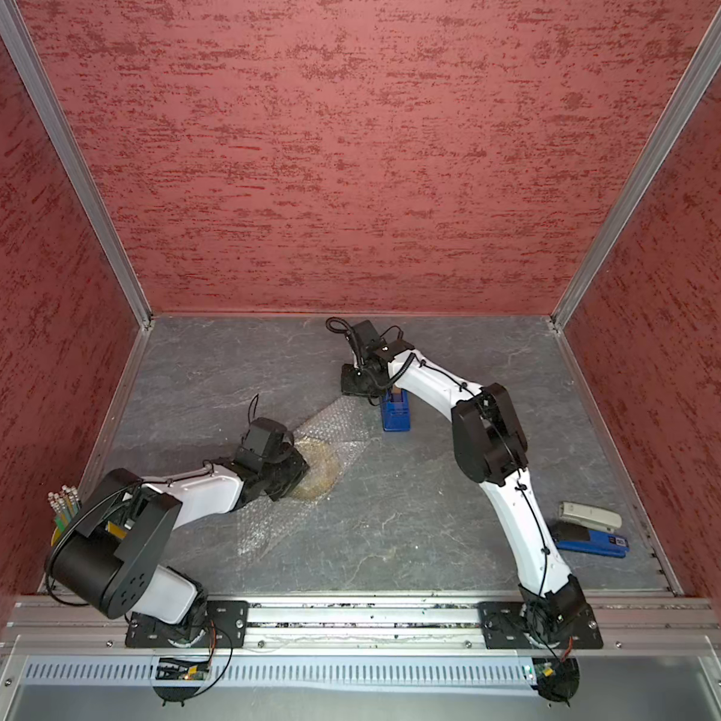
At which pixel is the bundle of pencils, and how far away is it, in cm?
(64, 503), 71.5 cm
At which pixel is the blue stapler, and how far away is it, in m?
(599, 543), 0.819 m
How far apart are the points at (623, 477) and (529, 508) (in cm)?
50.3
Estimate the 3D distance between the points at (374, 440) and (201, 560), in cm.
42.7
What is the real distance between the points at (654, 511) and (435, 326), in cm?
64.2
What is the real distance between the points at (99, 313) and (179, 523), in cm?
70.8
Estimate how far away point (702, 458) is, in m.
0.793
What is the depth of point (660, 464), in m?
0.901
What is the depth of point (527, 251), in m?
1.100
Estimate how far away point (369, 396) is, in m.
0.977
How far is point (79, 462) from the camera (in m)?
0.979
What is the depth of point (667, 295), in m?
0.878
